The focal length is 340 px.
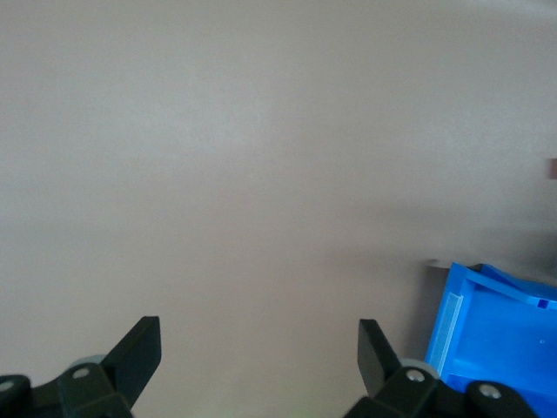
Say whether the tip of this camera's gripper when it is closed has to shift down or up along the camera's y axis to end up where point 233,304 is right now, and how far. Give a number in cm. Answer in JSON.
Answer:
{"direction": "down", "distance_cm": 11.1}

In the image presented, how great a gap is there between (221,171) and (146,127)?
0.154m

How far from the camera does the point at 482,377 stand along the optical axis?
2.069ft

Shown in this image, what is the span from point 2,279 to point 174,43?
569 millimetres

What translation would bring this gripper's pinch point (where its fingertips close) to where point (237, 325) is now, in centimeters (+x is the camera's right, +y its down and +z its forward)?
(-7.4, 15.3, 48.0)

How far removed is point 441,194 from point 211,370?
0.544 meters

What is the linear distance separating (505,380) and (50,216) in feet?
2.994

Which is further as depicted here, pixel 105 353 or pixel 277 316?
pixel 105 353

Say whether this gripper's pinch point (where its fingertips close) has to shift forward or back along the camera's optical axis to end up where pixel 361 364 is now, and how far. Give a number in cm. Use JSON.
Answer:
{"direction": "back", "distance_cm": 2.2}

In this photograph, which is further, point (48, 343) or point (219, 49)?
point (48, 343)

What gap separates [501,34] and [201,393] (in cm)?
83.4

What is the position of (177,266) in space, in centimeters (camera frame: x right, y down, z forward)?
(-19.4, 10.2, 63.5)

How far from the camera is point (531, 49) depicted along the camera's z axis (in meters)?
0.529

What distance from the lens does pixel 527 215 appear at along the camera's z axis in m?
0.572

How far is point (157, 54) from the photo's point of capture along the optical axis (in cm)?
57.4

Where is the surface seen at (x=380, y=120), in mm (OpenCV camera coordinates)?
(167, -155, 566)

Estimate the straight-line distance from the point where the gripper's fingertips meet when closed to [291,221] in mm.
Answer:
444

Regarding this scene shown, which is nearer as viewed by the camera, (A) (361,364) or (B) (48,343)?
(A) (361,364)

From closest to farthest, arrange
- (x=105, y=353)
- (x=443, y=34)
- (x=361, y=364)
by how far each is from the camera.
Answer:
(x=361, y=364), (x=443, y=34), (x=105, y=353)

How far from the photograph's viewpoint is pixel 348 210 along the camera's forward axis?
595mm

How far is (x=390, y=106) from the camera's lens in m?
0.561

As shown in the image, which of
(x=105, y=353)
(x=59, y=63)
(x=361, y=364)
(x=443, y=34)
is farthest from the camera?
(x=105, y=353)

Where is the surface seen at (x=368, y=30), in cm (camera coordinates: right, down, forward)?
(14.2, -29.4, 54.2)

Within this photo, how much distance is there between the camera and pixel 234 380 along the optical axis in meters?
0.664

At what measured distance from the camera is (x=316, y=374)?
649 millimetres

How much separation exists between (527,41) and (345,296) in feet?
1.678

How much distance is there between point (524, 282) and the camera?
55.1 centimetres
